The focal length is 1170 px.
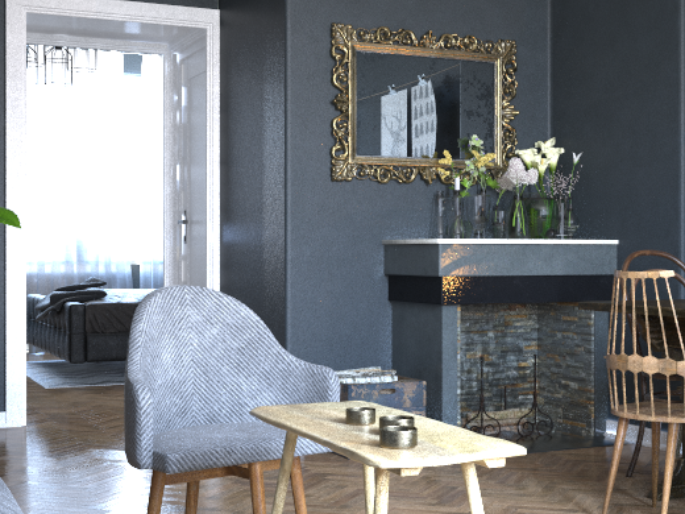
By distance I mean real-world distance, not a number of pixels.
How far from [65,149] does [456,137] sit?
5.79 m

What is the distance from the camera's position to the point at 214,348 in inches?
137

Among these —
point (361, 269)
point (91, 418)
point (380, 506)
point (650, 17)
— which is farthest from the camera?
point (91, 418)

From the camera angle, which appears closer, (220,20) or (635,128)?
(635,128)

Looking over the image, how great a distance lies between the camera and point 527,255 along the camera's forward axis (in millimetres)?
5466

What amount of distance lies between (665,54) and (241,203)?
2.35 meters

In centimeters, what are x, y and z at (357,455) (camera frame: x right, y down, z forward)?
(3, 36, 212)

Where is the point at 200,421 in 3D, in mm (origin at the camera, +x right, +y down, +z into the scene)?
(-409, 477, 3445)

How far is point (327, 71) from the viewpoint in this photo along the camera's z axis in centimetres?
573

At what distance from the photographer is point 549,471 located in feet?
15.7

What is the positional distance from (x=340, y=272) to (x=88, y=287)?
11.5 feet

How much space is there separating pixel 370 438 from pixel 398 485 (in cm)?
234

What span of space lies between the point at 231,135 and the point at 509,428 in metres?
2.21

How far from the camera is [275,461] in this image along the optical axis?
3.37 metres

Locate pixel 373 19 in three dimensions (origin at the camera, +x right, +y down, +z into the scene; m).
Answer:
(0.16, -1.18, 5.82)

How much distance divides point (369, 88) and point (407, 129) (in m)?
0.28

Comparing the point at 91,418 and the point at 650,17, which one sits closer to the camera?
the point at 650,17

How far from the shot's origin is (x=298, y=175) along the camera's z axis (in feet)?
18.6

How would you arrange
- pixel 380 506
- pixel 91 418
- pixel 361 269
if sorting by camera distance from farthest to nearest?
pixel 91 418
pixel 361 269
pixel 380 506

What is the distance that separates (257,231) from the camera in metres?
6.05

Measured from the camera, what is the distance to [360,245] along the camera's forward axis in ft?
19.0

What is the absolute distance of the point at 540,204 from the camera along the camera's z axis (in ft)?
19.2

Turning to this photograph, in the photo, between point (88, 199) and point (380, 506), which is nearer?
point (380, 506)
